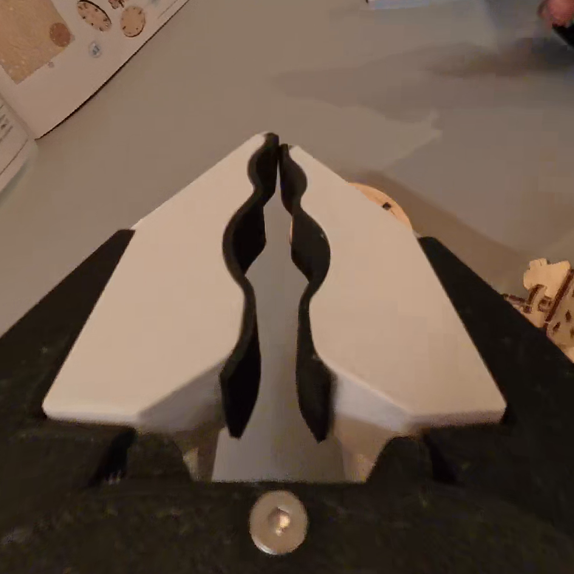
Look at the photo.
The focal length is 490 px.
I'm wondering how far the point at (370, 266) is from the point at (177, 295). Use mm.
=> The 3D distance between the point at (177, 295) and the point at (370, 266) comes to 34 mm.
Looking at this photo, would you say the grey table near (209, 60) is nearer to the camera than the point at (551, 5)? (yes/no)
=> no
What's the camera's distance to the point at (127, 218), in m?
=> From the lens, the point at (127, 218) is about 0.208 m away.
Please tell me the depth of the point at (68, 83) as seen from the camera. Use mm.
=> The point at (68, 83) appears at a camera distance of 221 mm.
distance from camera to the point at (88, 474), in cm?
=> In this image, the depth of the point at (88, 474) is roughly 6.4 cm.
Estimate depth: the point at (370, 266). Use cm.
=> The point at (370, 266) appears at a camera distance of 8.9 cm.
